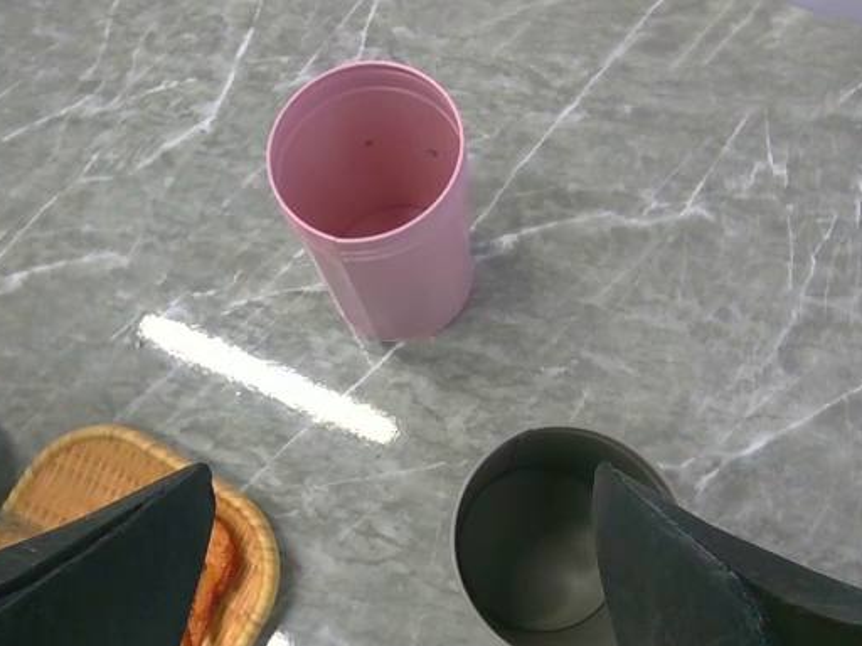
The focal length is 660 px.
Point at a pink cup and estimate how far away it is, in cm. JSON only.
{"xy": [376, 185], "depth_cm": 45.7}
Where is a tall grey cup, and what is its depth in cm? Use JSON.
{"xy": [546, 555], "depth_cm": 42.5}
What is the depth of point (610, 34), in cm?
52.1
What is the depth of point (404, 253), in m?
0.347
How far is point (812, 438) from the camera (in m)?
0.436
